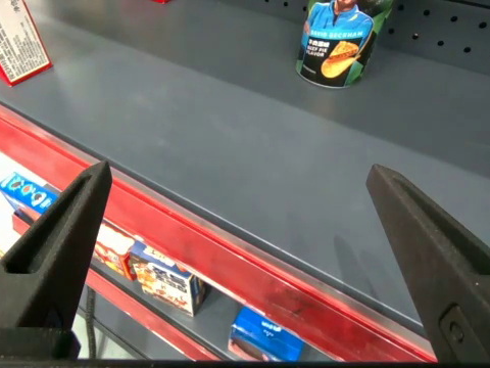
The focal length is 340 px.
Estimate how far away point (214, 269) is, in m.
0.247
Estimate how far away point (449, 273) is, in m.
0.081
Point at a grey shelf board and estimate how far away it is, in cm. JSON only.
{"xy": [173, 92], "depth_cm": 32.4}
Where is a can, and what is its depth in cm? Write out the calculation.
Position in the image: (345, 21)
Edges: (303, 32), (372, 46)
Apparent size = √((372 − 303)² + (46 − 32)²) = 70 px
True size ≈ 6.4 cm
Depth = focal length × true size ÷ apparent size = 340 × 6.4 ÷ 70 = 31.1 cm
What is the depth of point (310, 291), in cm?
21.7
